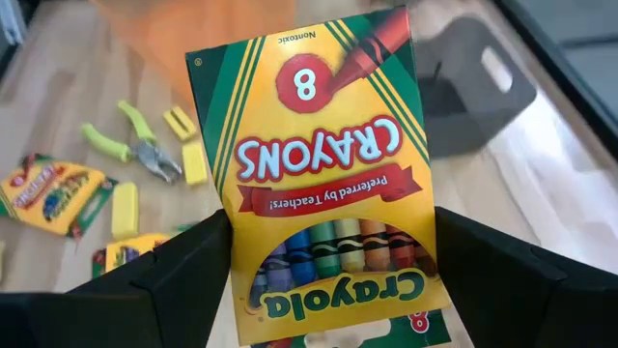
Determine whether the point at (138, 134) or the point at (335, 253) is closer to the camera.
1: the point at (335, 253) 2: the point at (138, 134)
1
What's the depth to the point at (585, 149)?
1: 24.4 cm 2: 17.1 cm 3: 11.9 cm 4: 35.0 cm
4
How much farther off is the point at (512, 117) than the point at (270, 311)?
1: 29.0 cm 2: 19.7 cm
2
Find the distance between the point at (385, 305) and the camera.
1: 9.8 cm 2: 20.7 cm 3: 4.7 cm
1
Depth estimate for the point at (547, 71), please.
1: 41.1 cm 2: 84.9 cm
1
